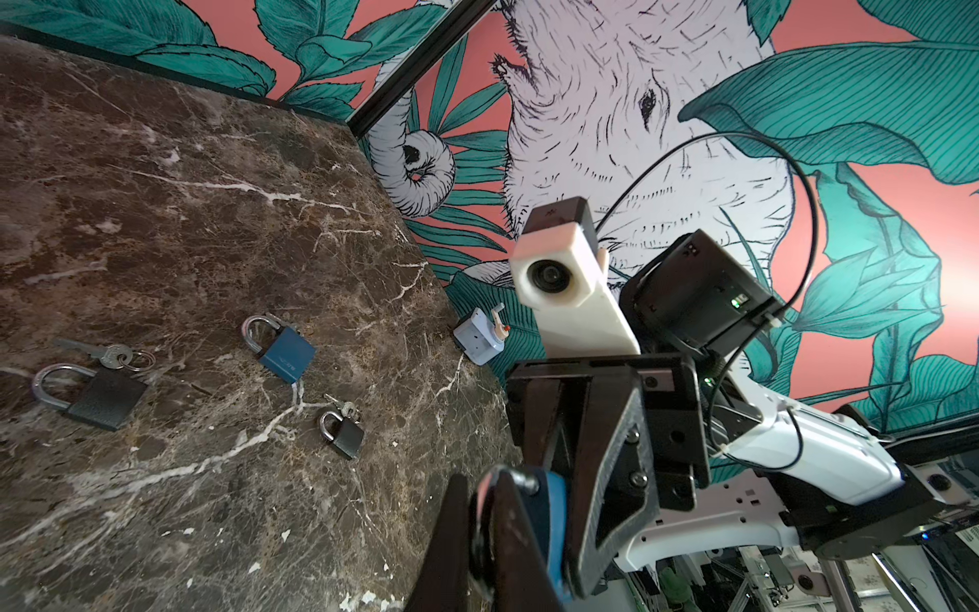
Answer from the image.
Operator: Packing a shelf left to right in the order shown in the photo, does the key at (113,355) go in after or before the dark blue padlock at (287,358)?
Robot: before
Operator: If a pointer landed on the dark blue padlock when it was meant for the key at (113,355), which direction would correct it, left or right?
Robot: left
